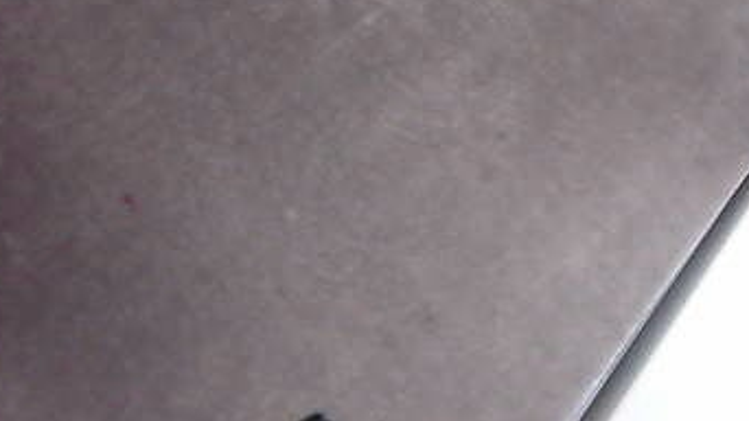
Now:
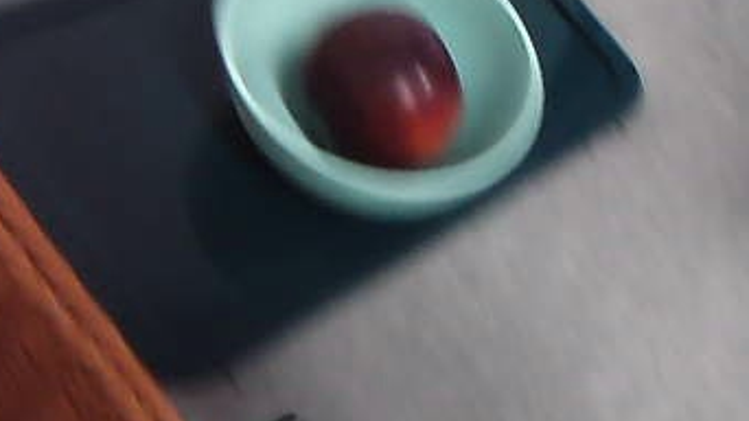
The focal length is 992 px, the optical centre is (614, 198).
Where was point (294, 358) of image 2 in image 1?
out of view
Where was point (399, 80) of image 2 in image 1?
out of view
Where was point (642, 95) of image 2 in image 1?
out of view
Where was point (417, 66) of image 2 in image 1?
out of view
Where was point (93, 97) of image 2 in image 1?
out of view
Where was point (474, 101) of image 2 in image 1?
out of view
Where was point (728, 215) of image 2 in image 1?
out of view
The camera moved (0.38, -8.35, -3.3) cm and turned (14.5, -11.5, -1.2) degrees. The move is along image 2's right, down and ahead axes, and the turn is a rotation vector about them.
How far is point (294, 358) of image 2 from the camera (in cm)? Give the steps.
In image 1: out of view, so can't triangulate
Depth ≈ 36.5 cm
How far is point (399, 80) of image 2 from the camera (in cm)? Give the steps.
In image 1: out of view, so can't triangulate
Depth ≈ 37.4 cm
